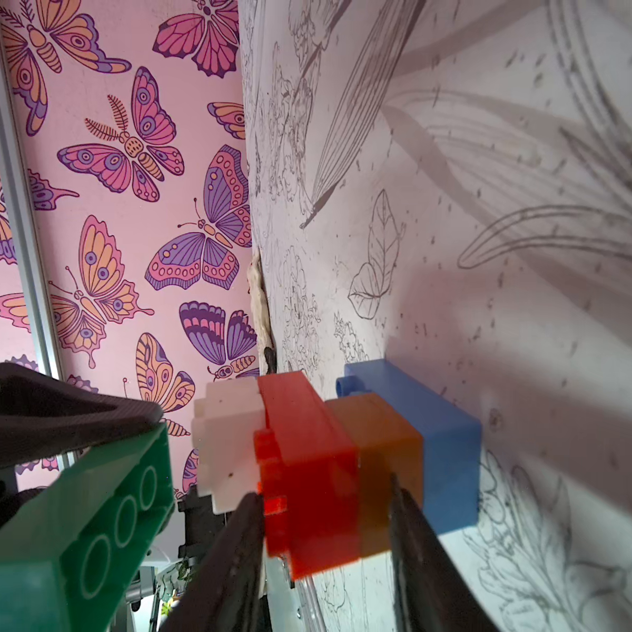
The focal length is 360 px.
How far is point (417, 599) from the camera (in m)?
0.071
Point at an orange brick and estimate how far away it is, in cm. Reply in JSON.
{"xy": [387, 440], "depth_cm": 9.6}
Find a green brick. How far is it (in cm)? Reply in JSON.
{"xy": [47, 578], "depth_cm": 7.5}
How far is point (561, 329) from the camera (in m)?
0.077
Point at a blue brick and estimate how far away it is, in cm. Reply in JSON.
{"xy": [451, 431], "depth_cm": 10.0}
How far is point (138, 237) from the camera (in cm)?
67.8
